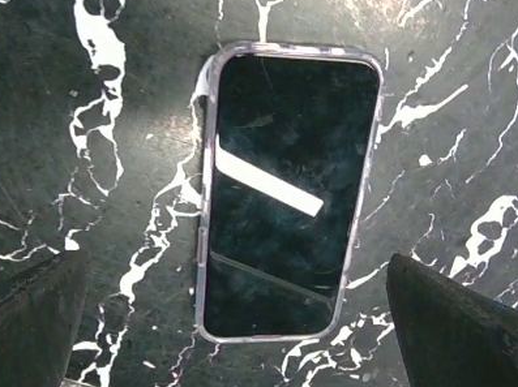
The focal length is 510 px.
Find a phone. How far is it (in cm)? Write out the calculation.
Position in the image: (285, 193)
Edges: (202, 190), (362, 197)
Size in the image = √((362 − 202)² + (197 − 190)²) = 160 px
Physical size ≈ 7.6 cm
Distance from the camera = focal length × physical size / size in the image = 510 × 7.6 / 160 = 24.2 cm
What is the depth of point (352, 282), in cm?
27.6
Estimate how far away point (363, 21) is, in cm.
21.3
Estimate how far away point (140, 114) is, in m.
0.218
